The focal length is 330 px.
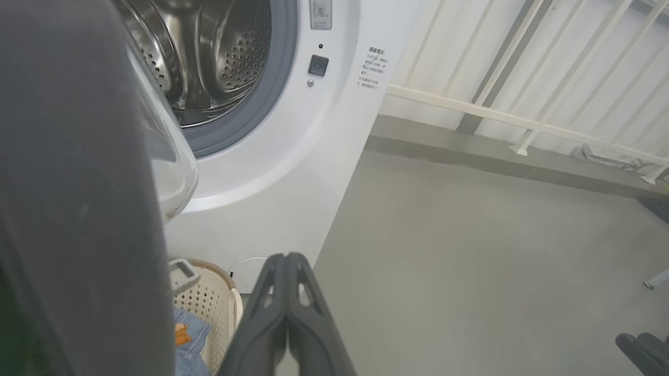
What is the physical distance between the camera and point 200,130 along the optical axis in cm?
43.4

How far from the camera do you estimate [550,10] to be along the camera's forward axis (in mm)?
1323

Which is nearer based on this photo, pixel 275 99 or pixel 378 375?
pixel 275 99

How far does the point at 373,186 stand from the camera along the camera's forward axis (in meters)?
1.159

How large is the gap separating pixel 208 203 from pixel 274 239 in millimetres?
130

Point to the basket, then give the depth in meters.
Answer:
[217, 298], 0.501 meters

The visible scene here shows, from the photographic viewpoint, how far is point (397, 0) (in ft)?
1.222

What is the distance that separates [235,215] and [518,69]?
4.664 ft

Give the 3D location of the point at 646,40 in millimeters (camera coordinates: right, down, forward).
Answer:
(1258, -599, 1466)

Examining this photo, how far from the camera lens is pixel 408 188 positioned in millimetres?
1231

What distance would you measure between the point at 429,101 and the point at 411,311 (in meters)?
0.947

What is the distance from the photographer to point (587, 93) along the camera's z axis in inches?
62.33

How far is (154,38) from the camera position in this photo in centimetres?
58.1

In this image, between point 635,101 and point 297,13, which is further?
point 635,101

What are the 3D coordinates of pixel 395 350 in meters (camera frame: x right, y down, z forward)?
(0.117, 0.317, 0.653)

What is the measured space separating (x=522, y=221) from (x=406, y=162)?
1.523 ft

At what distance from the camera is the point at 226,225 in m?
0.506

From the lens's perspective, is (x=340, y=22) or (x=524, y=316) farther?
(x=524, y=316)
